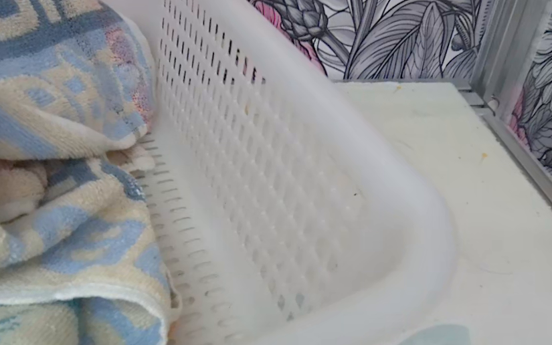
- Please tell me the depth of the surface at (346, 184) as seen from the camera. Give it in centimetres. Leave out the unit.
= 17.2
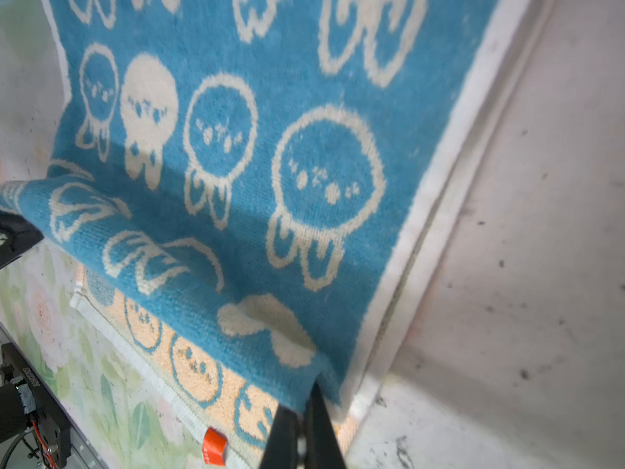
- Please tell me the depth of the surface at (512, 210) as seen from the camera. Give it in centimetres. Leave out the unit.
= 8.4
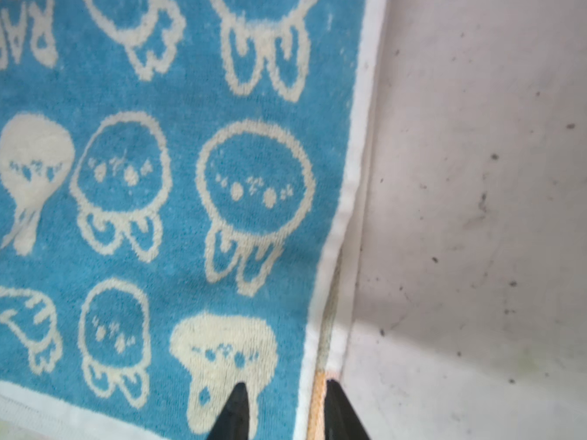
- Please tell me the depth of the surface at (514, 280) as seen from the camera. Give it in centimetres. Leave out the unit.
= 10.9
